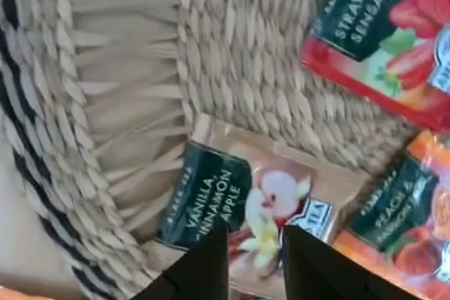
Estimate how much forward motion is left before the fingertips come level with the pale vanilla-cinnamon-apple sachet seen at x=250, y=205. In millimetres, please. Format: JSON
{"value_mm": 44}
